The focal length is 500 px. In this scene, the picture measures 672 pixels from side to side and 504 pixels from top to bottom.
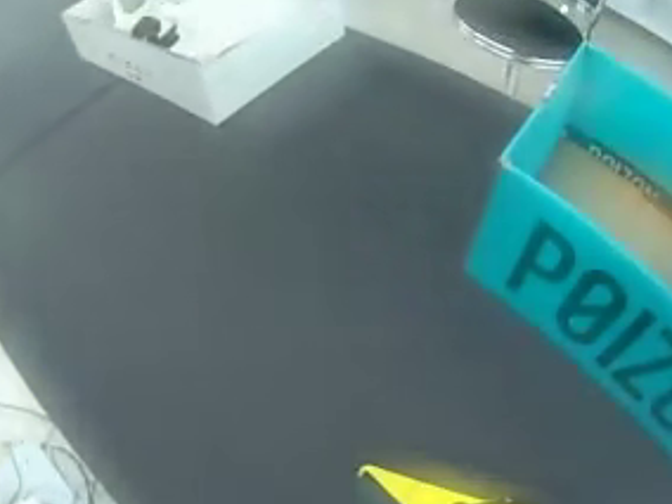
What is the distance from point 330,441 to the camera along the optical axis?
16.50 inches

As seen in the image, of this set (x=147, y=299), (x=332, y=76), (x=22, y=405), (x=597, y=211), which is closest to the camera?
(x=147, y=299)

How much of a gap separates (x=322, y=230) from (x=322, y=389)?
17.9 cm

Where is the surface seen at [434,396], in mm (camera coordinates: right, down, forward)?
(96, 128, 444)

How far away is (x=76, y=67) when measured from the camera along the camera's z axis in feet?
2.499

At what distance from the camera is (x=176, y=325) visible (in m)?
0.479

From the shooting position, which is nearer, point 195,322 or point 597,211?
point 195,322

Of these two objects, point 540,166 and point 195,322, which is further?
point 540,166

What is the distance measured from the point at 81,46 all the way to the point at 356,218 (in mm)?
586

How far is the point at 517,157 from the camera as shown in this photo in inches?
17.25

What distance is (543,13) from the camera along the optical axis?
1.248 metres

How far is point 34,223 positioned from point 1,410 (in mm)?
943

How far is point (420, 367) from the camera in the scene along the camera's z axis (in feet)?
1.510

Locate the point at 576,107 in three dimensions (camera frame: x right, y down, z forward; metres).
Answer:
(0.335, -0.191, 0.600)

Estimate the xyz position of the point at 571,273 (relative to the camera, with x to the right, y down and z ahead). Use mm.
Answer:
(210, 13, 404)

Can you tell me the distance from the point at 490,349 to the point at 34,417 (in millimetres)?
1228

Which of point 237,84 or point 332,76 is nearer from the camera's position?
point 237,84

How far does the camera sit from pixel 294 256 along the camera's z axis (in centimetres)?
52.8

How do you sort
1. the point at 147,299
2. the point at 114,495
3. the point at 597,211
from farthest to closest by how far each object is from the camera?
1. the point at 597,211
2. the point at 147,299
3. the point at 114,495

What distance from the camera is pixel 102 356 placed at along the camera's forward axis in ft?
1.499

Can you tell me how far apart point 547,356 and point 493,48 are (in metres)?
0.928

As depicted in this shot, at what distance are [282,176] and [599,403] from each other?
1.434ft

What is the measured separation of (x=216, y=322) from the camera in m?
0.482
